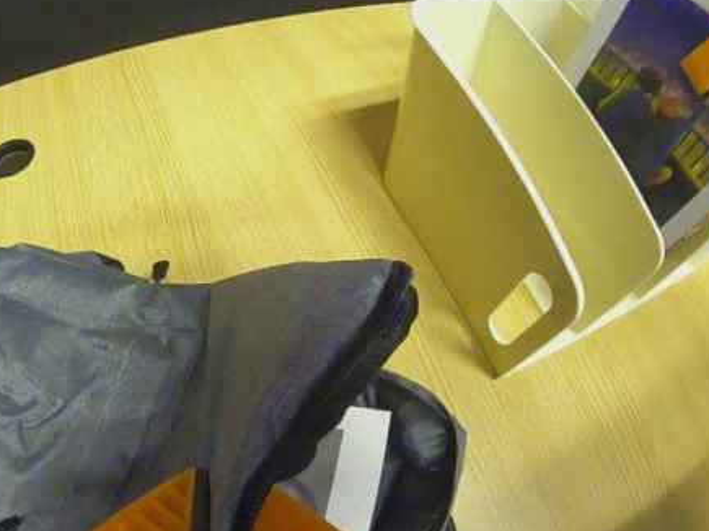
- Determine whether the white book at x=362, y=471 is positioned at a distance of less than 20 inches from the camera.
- Yes
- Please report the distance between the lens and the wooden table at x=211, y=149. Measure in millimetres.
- 474 millimetres
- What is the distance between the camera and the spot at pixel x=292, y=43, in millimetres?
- 581 millimetres
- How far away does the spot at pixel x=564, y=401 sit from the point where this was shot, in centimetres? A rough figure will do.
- 39 centimetres
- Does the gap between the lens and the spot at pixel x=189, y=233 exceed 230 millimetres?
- Yes
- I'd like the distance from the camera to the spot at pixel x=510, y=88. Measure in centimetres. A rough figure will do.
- 38 centimetres
